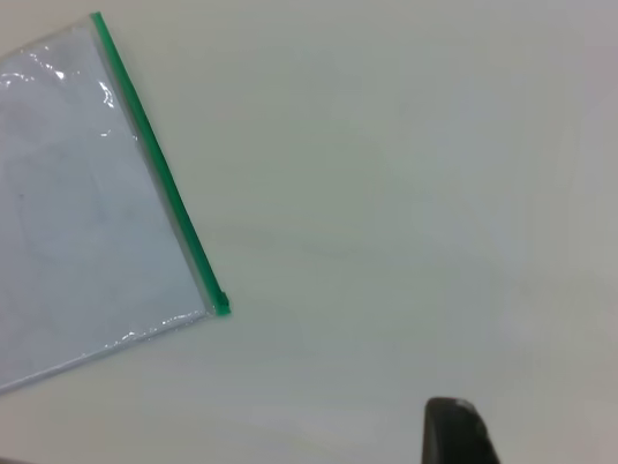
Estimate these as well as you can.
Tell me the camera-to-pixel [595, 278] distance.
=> It's 54.6 centimetres away.
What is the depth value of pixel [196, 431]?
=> About 47.5 centimetres from the camera.
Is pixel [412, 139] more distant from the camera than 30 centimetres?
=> Yes
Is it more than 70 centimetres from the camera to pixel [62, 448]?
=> No
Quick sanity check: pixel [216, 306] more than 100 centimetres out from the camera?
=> No
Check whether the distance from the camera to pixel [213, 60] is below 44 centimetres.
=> No
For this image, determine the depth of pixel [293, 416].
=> It's 48.3 centimetres away.
